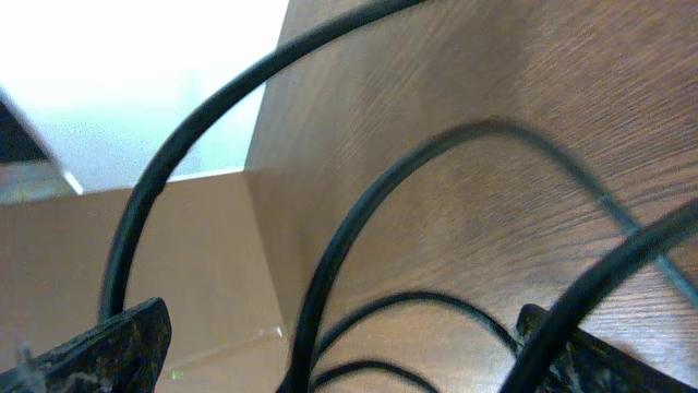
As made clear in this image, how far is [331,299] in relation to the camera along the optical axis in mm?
530

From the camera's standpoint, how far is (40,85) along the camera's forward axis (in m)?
0.478

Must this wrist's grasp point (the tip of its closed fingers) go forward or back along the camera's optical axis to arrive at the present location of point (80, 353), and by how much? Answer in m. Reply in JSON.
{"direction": "back", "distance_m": 0.030}

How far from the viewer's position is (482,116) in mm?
232

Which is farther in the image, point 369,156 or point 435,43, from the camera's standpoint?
point 369,156

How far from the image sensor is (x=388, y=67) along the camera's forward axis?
0.313 meters

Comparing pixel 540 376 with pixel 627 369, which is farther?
pixel 540 376

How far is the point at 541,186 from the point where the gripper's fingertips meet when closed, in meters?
0.161

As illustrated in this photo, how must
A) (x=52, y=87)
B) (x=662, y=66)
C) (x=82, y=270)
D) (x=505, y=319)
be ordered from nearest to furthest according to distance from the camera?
1. (x=662, y=66)
2. (x=505, y=319)
3. (x=52, y=87)
4. (x=82, y=270)

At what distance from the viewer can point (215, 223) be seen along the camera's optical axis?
83.9 centimetres

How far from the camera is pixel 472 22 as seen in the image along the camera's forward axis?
0.226 m

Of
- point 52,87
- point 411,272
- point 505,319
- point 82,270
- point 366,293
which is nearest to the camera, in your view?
point 505,319

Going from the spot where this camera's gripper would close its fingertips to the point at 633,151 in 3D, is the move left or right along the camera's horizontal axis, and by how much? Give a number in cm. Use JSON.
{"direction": "right", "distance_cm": 13.2}

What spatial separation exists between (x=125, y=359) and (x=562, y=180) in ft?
0.677

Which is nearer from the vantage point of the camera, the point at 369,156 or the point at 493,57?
the point at 493,57

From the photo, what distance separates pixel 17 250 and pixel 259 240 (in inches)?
18.27

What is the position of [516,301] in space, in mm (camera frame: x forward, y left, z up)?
(232, -112, -70)

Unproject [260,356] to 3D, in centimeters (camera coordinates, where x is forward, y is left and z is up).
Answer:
(76.5, 18.6, -35.0)

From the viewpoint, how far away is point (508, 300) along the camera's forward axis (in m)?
0.237

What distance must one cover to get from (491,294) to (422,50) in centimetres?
18.8

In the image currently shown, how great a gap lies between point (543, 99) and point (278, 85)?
46.6 centimetres

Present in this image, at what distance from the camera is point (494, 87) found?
0.721 feet

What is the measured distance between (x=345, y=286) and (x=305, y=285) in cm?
16.8

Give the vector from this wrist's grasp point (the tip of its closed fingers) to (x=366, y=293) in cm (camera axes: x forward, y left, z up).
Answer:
(32.8, -2.5, -8.2)

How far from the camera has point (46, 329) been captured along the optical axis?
2.143 ft

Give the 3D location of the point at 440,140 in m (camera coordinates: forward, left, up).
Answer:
(0.271, -0.072, 0.042)

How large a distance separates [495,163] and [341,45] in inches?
9.04
